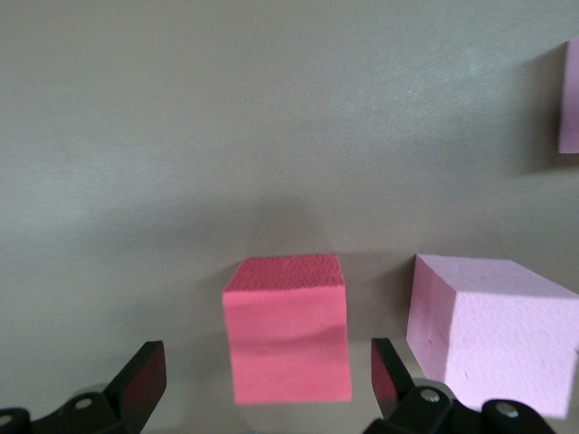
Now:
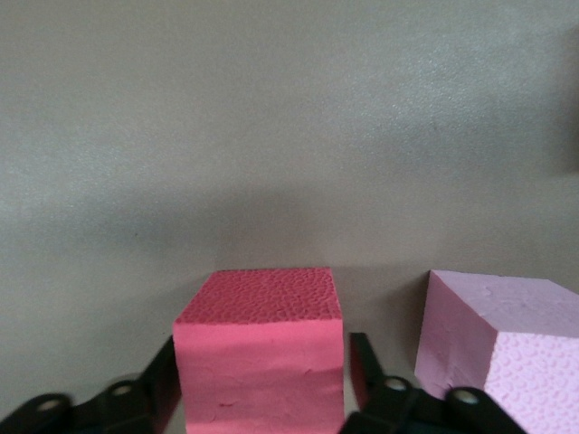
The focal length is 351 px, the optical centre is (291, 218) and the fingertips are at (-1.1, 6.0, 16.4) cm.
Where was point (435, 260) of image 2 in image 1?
[420, 247]
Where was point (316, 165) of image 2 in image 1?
[323, 173]
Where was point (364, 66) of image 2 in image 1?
[359, 96]
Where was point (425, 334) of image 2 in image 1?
[413, 305]
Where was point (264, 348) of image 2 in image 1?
[289, 307]
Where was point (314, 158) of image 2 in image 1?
[321, 168]
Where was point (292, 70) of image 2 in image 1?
[303, 100]
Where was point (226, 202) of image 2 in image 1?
[253, 204]
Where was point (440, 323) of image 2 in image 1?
[422, 294]
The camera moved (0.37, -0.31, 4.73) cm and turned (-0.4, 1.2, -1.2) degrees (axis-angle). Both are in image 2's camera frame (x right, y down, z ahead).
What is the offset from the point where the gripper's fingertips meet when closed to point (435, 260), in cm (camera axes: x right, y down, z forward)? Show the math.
Same point in image 1: (420, 247)
Lens distortion: small
Without the rotation = (420, 247) rotated by (0.4, -1.2, 1.2) degrees = (411, 247)
Parallax in x = 411 - 435 = -24 px
Pixels from centre = 411 - 291 = 120 px
Depth = (focal length * move right - pixels from centre * move ahead) / parallax = (351 * 0.37 - 120 * 4.73) / (-24) = (129.87 - 567.6) / (-24) = -437.73 / (-24) = 18.2 cm
Right of the camera = (x - centre x) * depth / focal length = (435 - 291) * 18.2 / 351 = 7.5 cm
Down from the camera = (y - centre y) * depth / focal length = (260 - 218) * 18.2 / 351 = 2.2 cm
From the fingertips = (right, down, depth) - fingertips = (7.5, 2.2, 18.2) - (-1.1, 6.0, 16.4) = (8.6, -3.8, 1.8) cm
If I closed now, would that point be between the fingertips? no
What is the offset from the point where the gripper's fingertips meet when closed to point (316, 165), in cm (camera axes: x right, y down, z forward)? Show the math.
Same point in image 1: (323, 173)
Lens distortion: small
Without the rotation = (323, 173) rotated by (0.4, -1.2, 1.2) degrees = (317, 171)
Parallax in y = 171 - 165 = 6 px, too small to triangulate
Estimated depth: about 16.8 cm
Right of the camera = (x - centre x) * depth / focal length = (316 - 291) * 16.8 / 351 = 1.2 cm
Down from the camera = (y - centre y) * depth / focal length = (165 - 218) * 16.8 / 351 = -2.5 cm
From the fingertips = (right, down, depth) - fingertips = (1.2, -2.5, 16.8) - (-1.1, 6.0, 16.4) = (2.3, -8.5, 0.4) cm
If I closed now, would that point be between the fingertips? no
